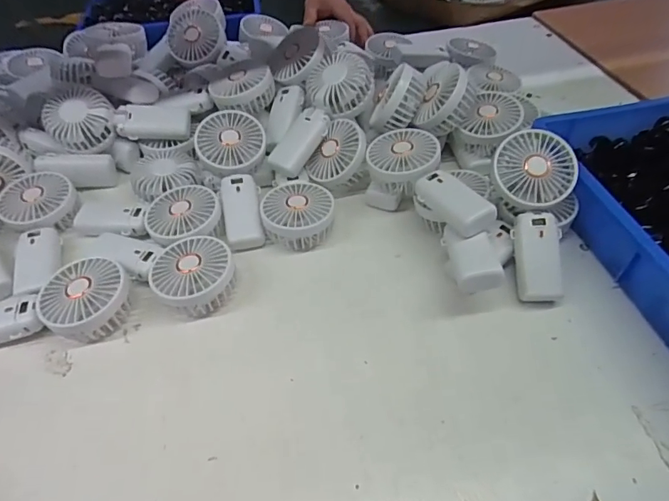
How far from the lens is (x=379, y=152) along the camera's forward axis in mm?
558

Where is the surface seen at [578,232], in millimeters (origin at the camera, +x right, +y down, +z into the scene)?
(292, -22, 541)

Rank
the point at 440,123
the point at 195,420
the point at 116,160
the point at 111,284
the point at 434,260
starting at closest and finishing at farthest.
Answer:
1. the point at 195,420
2. the point at 111,284
3. the point at 434,260
4. the point at 440,123
5. the point at 116,160

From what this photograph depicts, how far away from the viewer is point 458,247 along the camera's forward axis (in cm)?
46.5

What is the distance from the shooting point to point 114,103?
63.4cm

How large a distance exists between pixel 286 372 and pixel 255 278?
0.383 ft

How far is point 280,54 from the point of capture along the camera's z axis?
65.3 centimetres

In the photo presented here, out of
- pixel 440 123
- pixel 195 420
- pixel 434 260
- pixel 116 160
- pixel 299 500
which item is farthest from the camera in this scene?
pixel 116 160

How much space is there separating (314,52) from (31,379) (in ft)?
1.678

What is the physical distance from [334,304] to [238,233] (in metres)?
0.142

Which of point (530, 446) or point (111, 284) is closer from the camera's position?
point (530, 446)

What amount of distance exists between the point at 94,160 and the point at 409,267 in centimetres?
44.6

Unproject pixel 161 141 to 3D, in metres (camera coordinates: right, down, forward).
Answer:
(-0.244, -0.154, 0.640)

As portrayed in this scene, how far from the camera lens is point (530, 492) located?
0.366m

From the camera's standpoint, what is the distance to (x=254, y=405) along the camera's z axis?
1.381 ft

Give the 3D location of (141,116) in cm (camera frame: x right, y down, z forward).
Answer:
(-26.5, -18.5, 62.2)

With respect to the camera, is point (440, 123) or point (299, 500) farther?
point (440, 123)

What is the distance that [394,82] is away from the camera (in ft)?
1.867

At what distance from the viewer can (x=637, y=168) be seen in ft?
1.901

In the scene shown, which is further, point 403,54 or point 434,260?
point 403,54

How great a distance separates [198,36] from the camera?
0.703 meters

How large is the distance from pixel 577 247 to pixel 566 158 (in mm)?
114

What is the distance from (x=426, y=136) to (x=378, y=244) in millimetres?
145
